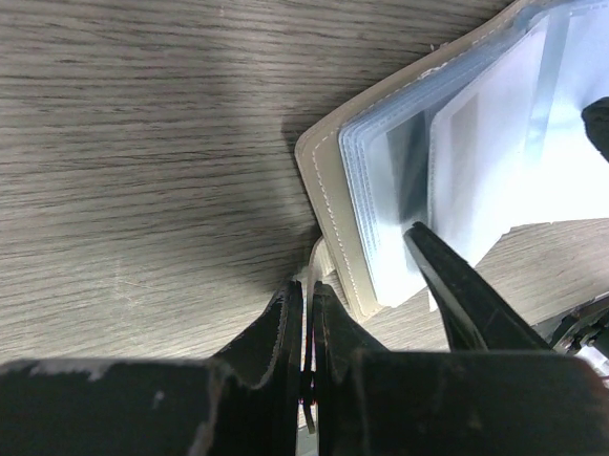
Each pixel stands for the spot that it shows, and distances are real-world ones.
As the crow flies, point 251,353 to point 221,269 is 0.05 metres.
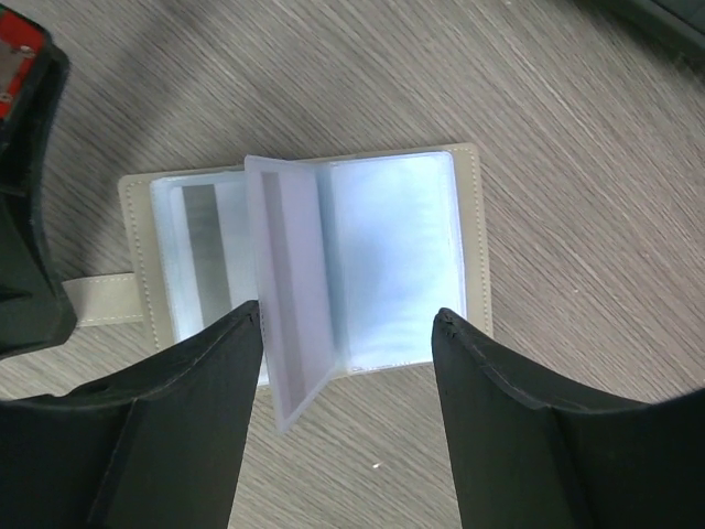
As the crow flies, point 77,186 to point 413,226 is 0.15 metres.
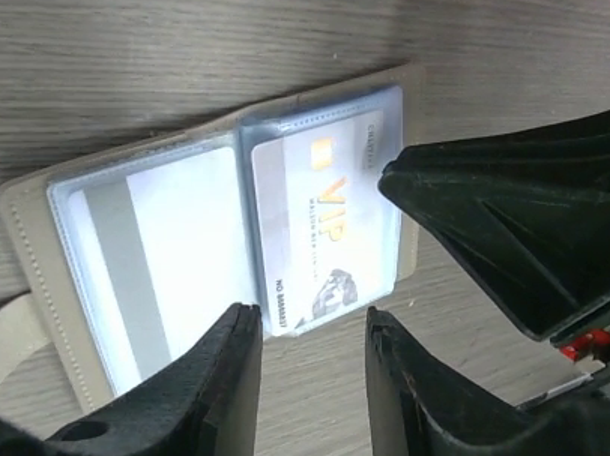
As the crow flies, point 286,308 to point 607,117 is 0.14 metres.
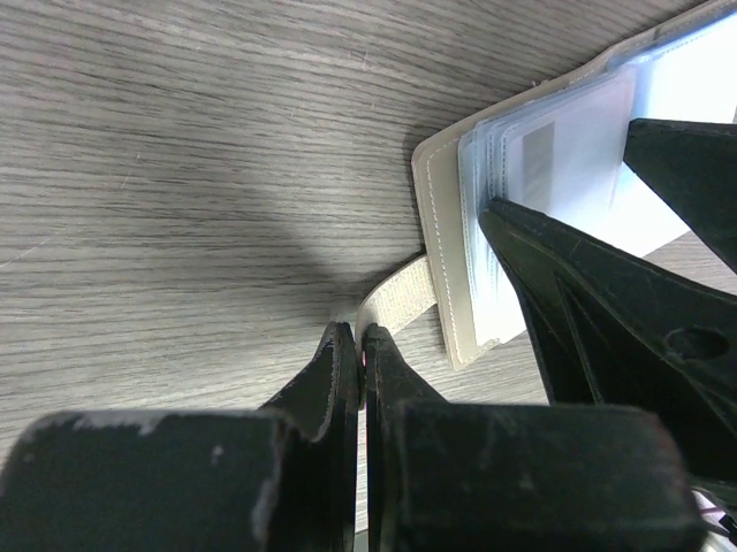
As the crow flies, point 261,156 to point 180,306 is 0.05 metres.
